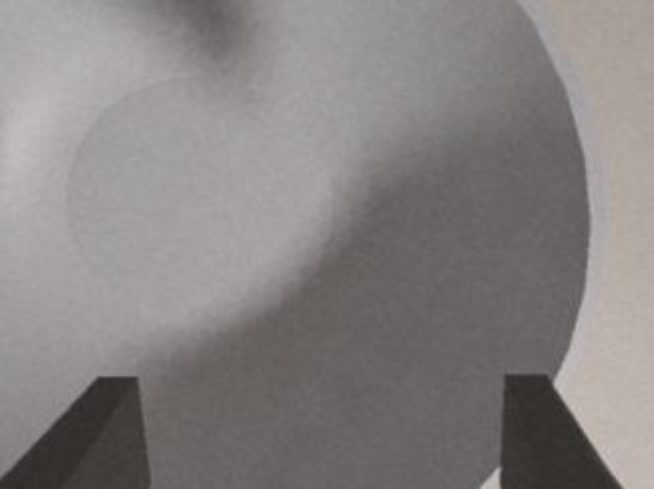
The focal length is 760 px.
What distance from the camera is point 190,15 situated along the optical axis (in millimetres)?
166

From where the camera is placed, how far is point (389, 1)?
0.151 meters

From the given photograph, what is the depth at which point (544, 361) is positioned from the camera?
15.5cm

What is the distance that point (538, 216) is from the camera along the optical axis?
15.5cm

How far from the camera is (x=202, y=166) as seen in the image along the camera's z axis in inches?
7.12

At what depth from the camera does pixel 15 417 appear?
0.175 m

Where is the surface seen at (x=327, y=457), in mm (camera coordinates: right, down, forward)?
(0, 52, 184)

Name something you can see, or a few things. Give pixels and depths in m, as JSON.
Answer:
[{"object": "bowl", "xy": [198, 220], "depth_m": 0.185}]

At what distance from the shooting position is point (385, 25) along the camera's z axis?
15.7 cm

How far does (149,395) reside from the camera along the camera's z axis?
0.627 feet

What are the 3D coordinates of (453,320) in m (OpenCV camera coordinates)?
(0.030, 0.018, 0.177)
